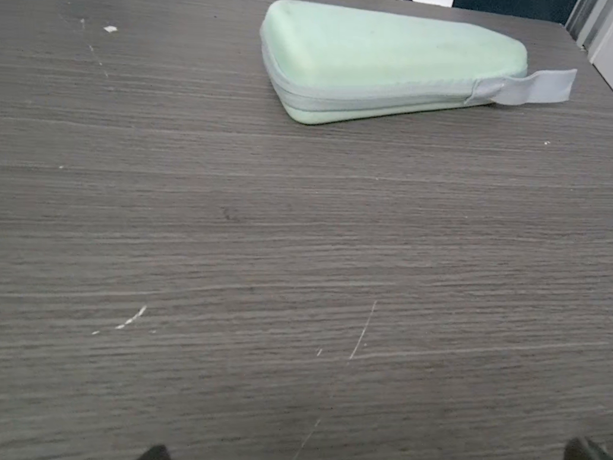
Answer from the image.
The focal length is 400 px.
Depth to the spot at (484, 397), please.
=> About 5.9 in.
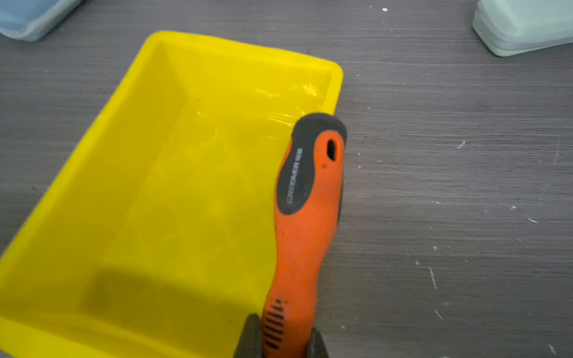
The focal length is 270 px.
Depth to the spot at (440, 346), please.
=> About 7.5 in.
